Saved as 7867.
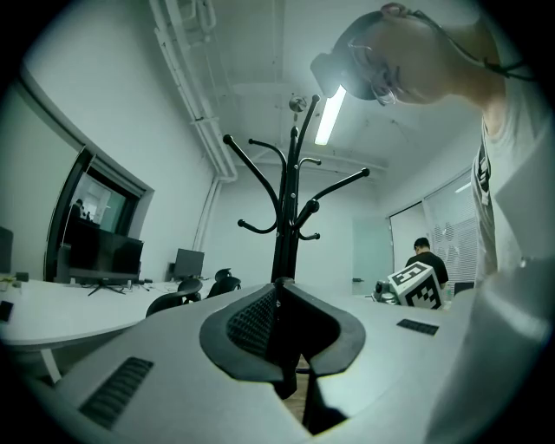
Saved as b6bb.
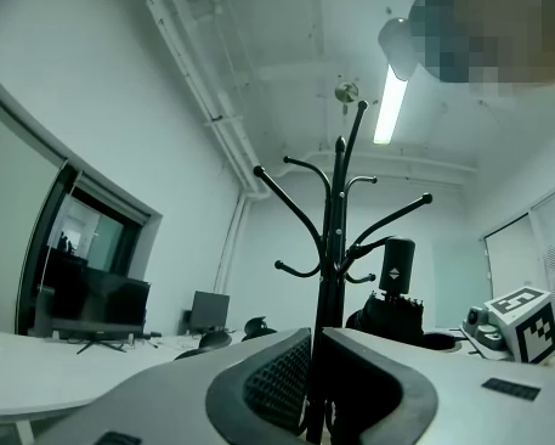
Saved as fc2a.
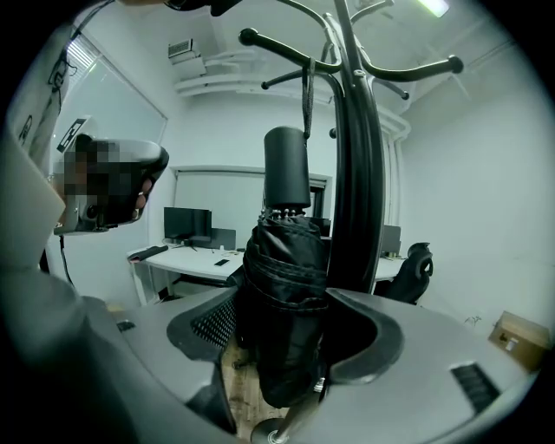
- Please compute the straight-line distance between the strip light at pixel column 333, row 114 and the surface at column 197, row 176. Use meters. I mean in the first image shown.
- Straight line: 2.33 metres.
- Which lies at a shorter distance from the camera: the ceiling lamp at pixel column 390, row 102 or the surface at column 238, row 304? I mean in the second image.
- The ceiling lamp at pixel column 390, row 102 is closer.
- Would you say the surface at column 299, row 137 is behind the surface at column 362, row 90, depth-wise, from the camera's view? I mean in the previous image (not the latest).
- Yes
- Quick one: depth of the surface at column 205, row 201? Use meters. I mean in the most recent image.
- Its depth is about 1.67 metres.
